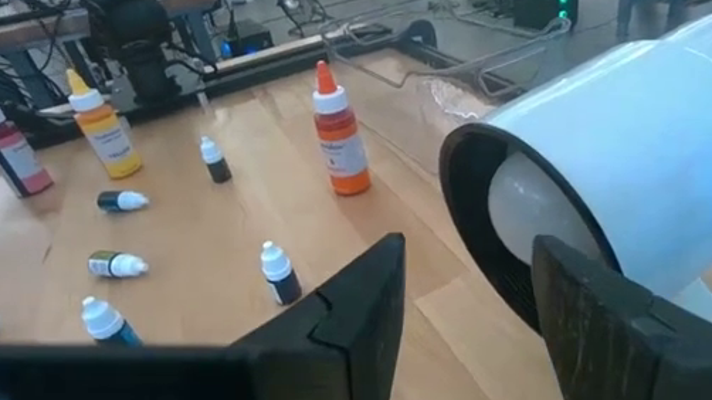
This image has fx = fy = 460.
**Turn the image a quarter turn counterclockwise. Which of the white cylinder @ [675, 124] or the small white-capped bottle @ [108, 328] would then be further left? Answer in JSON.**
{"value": "the white cylinder"}

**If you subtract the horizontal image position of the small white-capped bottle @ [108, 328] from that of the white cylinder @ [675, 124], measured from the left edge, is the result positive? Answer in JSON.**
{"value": "yes"}

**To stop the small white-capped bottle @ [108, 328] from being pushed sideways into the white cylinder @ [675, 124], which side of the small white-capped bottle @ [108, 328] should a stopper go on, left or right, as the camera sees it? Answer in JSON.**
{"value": "right"}

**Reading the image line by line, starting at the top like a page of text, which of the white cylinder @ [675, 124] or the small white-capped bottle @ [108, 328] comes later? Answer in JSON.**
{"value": "the small white-capped bottle"}

